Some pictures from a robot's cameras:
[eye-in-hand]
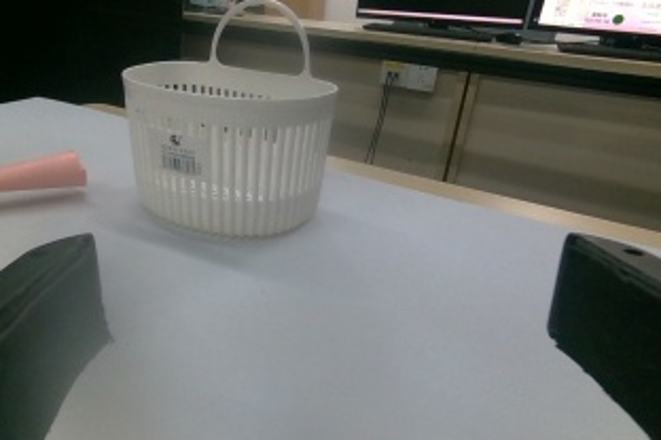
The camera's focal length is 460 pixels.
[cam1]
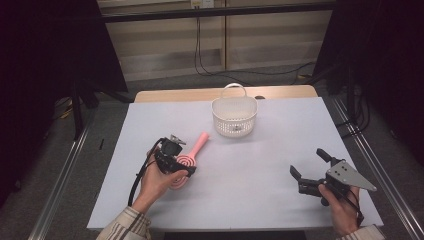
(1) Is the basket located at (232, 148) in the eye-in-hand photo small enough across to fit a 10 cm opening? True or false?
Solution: false
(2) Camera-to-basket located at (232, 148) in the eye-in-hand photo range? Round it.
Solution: From the lens, the basket located at (232, 148) in the eye-in-hand photo is about 29 cm away.
